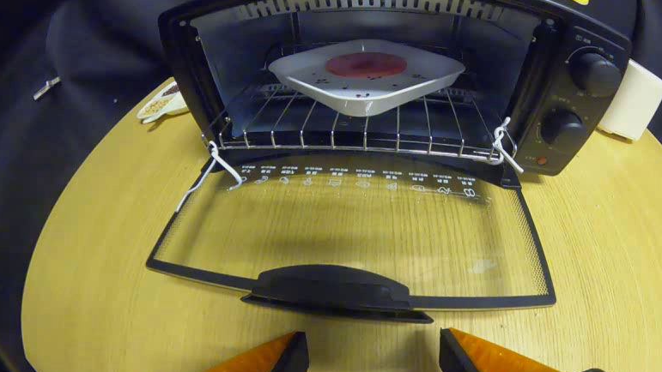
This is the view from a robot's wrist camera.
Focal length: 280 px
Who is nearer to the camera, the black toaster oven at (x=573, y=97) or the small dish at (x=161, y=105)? the black toaster oven
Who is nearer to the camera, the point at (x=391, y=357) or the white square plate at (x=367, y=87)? the point at (x=391, y=357)
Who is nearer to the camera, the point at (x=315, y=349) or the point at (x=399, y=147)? the point at (x=315, y=349)
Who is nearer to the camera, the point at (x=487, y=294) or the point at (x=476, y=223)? the point at (x=487, y=294)
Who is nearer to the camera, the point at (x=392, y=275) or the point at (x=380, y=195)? the point at (x=392, y=275)
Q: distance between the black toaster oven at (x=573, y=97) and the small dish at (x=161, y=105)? about 557 millimeters
